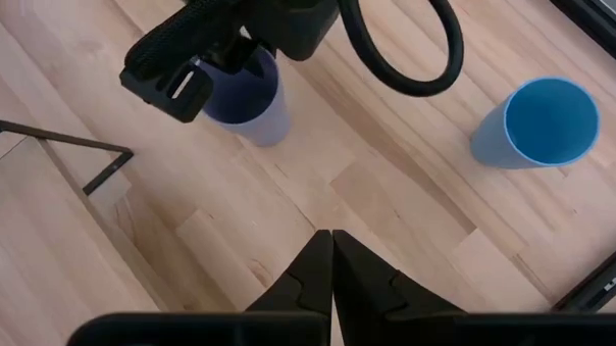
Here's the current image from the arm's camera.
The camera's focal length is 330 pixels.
The left/right displacement of the small bright blue cup relative to the tool tip is 24.0 cm to the right.
The small bright blue cup lies ahead of the gripper tips, along the gripper axis, by 25.4 cm.
